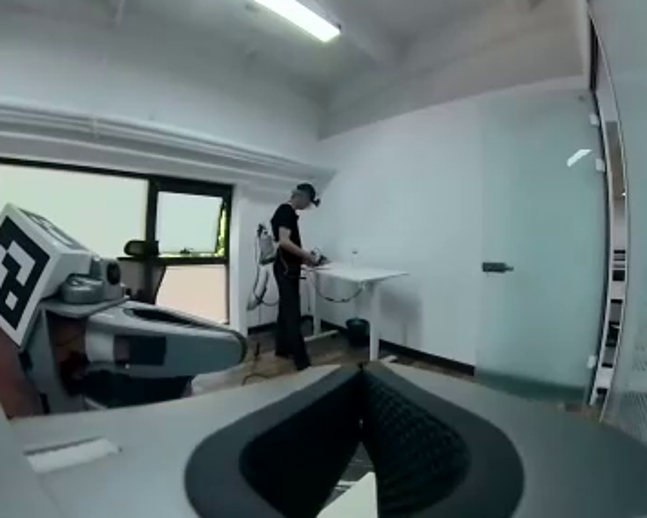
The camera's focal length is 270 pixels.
Of the pair the spot at pixel (412, 17) and the spot at pixel (332, 185), the one farther out is the spot at pixel (332, 185).
The picture puts the spot at pixel (494, 33) at a depth of 171 cm.
Looking through the camera, the spot at pixel (287, 42) is about 249 cm away.
The depth of the spot at pixel (385, 50) is 228 cm.
For the spot at pixel (332, 320) versus the spot at pixel (511, 72), closer to the camera is the spot at pixel (511, 72).
